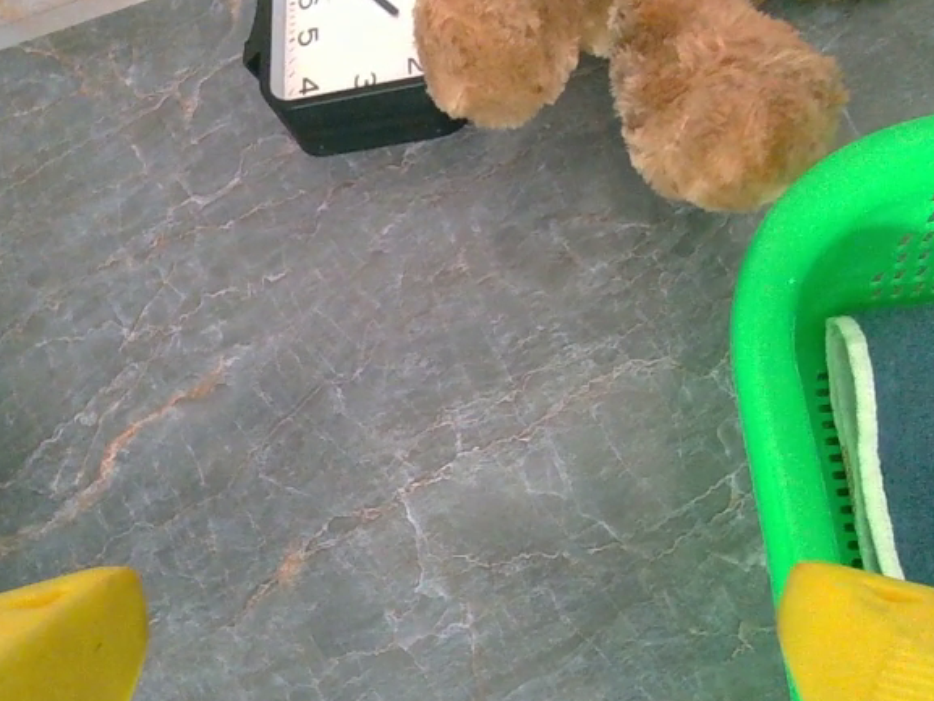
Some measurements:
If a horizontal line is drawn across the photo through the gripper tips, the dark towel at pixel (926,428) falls above it.
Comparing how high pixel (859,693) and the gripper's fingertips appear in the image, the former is lower.
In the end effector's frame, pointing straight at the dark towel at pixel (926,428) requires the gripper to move down.
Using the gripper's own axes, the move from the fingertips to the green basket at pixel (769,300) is 87 mm to the right, 9 mm up and 99 mm forward.
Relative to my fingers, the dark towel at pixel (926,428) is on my right.
